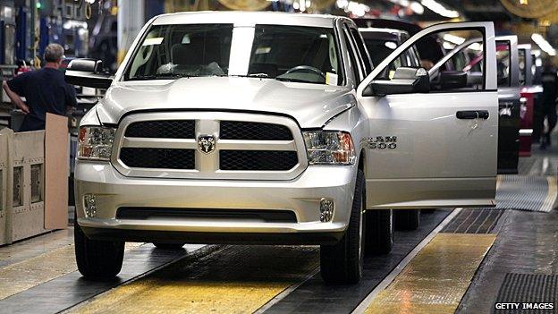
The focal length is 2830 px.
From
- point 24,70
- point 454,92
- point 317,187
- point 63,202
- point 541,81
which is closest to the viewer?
point 317,187

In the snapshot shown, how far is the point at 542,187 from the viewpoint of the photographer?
132 feet

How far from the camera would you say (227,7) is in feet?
152

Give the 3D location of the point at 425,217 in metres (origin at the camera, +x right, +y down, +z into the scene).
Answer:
(1.66, 0.69, 32.09)

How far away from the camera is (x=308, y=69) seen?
70.1 feet

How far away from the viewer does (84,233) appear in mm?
19344

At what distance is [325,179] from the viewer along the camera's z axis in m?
18.7

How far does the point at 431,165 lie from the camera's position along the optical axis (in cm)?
2194

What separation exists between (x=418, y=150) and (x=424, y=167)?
14 cm

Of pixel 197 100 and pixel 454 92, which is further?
pixel 454 92

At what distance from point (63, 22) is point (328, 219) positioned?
870 inches

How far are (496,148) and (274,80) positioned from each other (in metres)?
2.38

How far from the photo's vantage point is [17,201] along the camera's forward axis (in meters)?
25.7

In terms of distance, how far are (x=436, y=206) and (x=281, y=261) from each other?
4.86 feet

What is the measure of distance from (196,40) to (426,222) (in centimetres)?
959

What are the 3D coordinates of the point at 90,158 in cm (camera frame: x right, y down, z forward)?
(-128, 1, 1927)

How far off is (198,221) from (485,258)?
558 cm

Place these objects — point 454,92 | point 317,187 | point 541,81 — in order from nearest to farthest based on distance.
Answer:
point 317,187 < point 454,92 < point 541,81

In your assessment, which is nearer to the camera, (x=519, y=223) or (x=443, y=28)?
(x=443, y=28)

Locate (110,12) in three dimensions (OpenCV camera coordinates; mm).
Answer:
(-2588, -2210, 43375)

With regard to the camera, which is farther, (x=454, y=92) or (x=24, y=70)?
(x=24, y=70)

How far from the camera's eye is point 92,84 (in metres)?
21.5

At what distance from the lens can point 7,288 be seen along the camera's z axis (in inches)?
768
